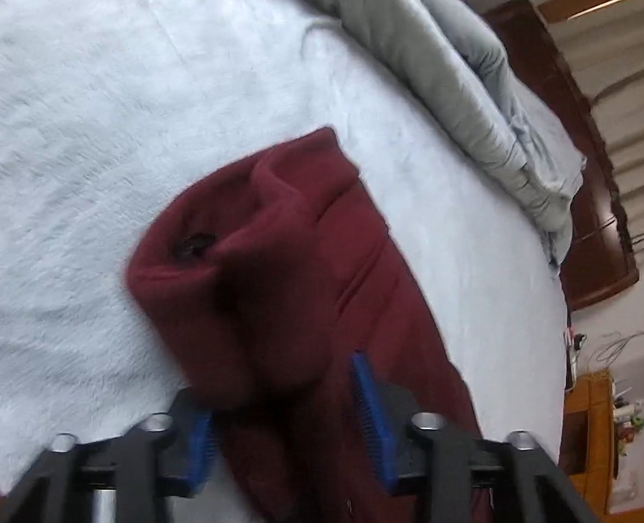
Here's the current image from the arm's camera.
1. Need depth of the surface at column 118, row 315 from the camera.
109 millimeters
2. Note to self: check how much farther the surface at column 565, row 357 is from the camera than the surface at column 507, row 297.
606 millimeters
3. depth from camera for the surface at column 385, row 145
346 millimeters
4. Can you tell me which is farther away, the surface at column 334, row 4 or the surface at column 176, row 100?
The surface at column 334, row 4
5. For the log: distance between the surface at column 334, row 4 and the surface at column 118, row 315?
443 millimeters
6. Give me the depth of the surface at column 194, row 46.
160 millimeters
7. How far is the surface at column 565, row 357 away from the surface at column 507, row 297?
1036 millimeters
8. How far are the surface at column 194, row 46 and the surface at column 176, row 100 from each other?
49 millimeters
